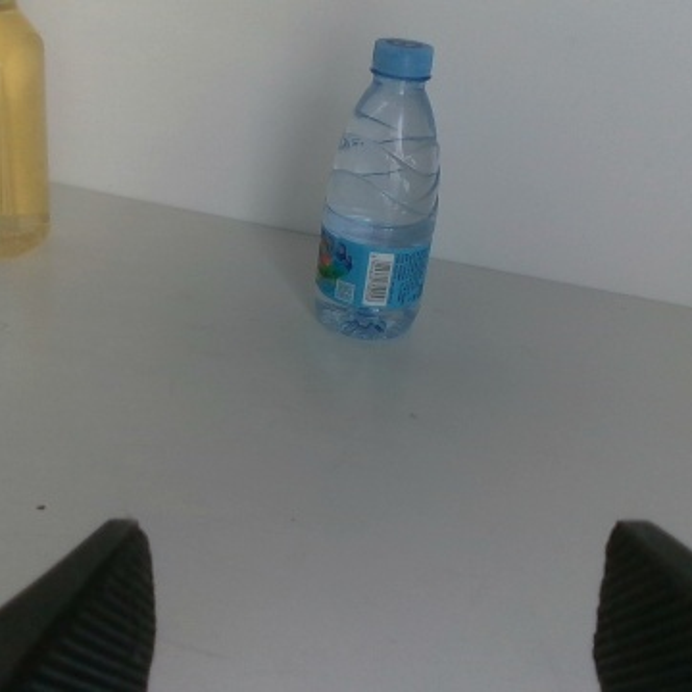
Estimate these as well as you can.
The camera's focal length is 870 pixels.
The z-distance from the camera to the bottle at x=381, y=208 is 48.3 cm.
Aligning the TCP with the bottle at x=381, y=208 requires a shift to the right.
